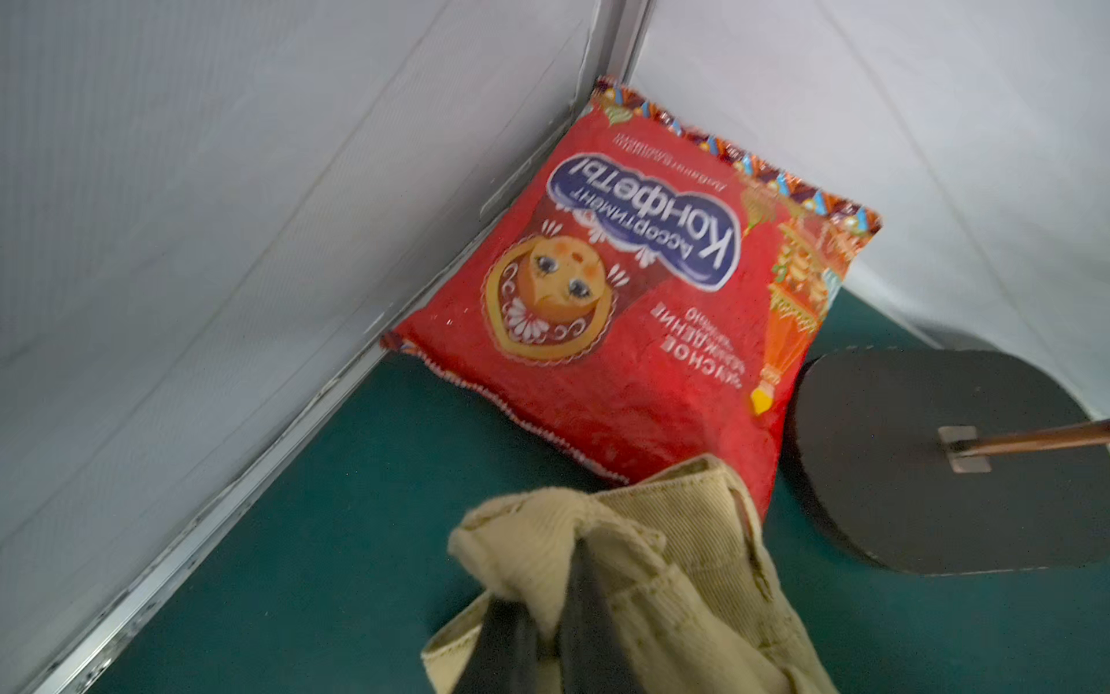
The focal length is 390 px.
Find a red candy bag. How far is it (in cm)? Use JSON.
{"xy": [630, 316], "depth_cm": 20.2}
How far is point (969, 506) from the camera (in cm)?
21.7
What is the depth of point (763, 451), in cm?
20.5
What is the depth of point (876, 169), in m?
0.239
